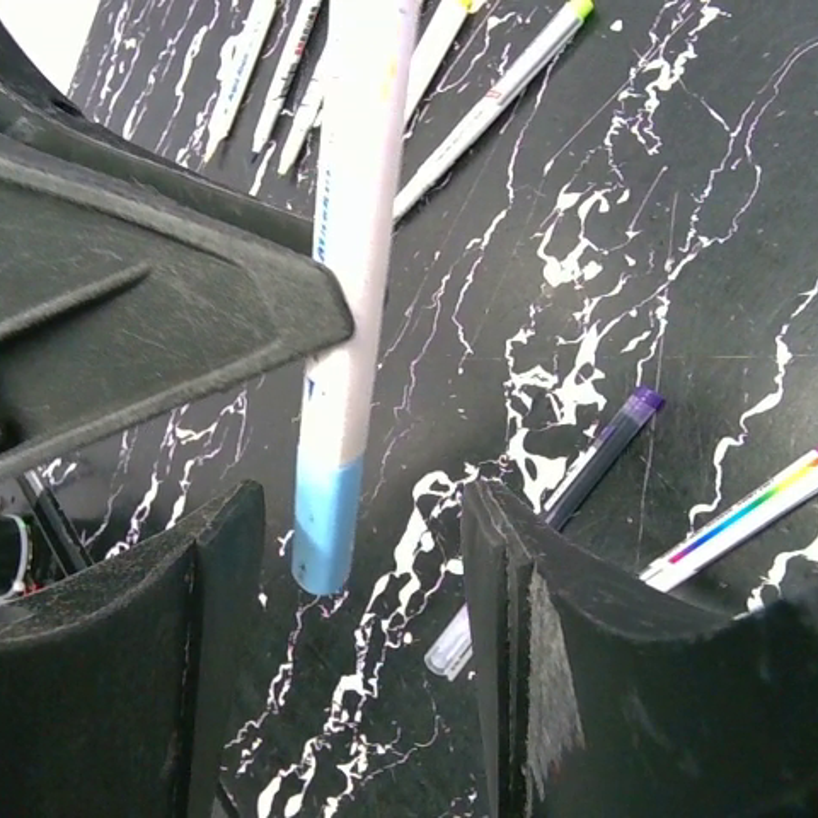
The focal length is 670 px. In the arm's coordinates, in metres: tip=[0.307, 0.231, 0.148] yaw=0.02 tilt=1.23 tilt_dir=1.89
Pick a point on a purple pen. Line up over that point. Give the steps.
Purple pen: pixel (588, 469)
Where the gripper would land: (361, 490)
Offset right in the picture ≈ 0.001 m
Offset up in the picture ≈ 0.019 m
Picture right, in the arm's axes = (cos(yaw), sin(yaw)) = (cos(0.02), sin(0.02)) = (1.000, 0.020)
Picture up, in the arm's axes = (-sin(yaw), cos(yaw)) = (-0.020, 1.000)
Move = offset right * picture right + offset up * picture up = 0.001 * (1.000, 0.020) + 0.019 * (-0.020, 1.000) = (0.001, 0.019) m
Goal = tip + move = (0.307, 0.231) + (0.001, 0.019) = (0.308, 0.250) m
Length of the move = sqrt(0.001^2 + 0.019^2) = 0.019 m
Lined up before moving (within 0.02 m)? 0.019 < 0.02, so yes
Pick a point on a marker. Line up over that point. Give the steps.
Marker: pixel (414, 191)
Where the gripper would land: (361, 490)
Offset right in the picture ≈ -0.073 m (measured in the arm's xy plane; from this camera angle, the point appears right of the landing spot)
Offset up in the picture ≈ 0.160 m
Picture right, in the arm's axes = (cos(yaw), sin(yaw)) = (cos(0.02), sin(0.02)) = (1.000, 0.020)
Picture up, in the arm's axes = (-sin(yaw), cos(yaw)) = (-0.020, 1.000)
Move = offset right * picture right + offset up * picture up = -0.073 * (1.000, 0.020) + 0.160 * (-0.020, 1.000) = (-0.076, 0.159) m
Goal = tip + move = (0.307, 0.231) + (-0.076, 0.159) = (0.231, 0.390) m
Length of the move = sqrt((-0.076)^2 + 0.159^2) = 0.176 m
Lined up before moving (within 0.02 m)? 0.176 >= 0.02, so no
